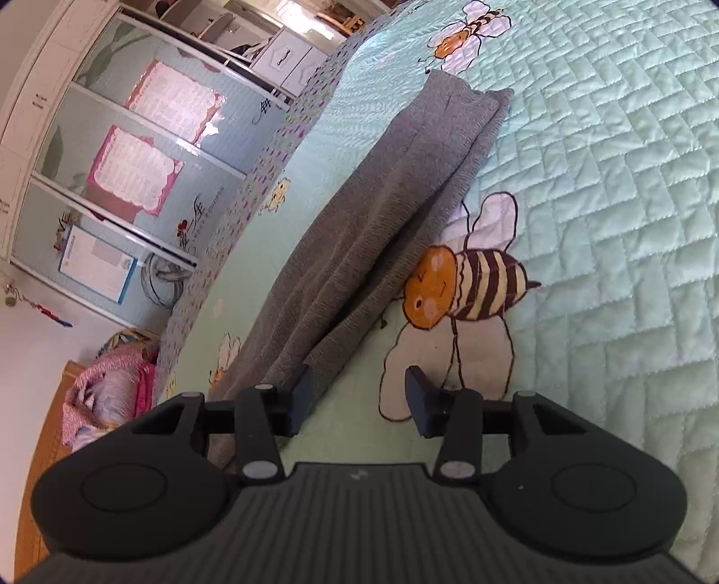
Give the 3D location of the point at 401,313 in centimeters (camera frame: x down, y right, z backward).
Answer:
(1.2, 2.4, -20.2)

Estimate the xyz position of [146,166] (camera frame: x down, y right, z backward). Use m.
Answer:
(-0.832, -1.398, -1.732)

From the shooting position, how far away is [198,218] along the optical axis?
6.653 feet

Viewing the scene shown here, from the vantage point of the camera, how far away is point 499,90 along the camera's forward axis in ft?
0.686

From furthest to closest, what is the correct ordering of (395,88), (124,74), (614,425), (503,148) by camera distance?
(124,74) > (395,88) > (503,148) > (614,425)

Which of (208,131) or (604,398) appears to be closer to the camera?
(604,398)

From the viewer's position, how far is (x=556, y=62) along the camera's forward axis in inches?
6.75

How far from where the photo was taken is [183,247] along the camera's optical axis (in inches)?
81.49

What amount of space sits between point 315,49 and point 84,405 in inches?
90.29

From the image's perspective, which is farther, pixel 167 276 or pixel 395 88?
pixel 167 276

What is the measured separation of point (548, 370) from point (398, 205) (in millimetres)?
142

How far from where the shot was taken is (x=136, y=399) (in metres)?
1.113

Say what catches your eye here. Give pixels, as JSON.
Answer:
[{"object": "layers", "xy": [405, 189]}]

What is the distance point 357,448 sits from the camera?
0.182m

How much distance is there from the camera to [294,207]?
493mm

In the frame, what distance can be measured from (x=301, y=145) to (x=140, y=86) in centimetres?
182.1

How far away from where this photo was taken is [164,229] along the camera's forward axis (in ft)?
6.447

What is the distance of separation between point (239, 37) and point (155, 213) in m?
1.380
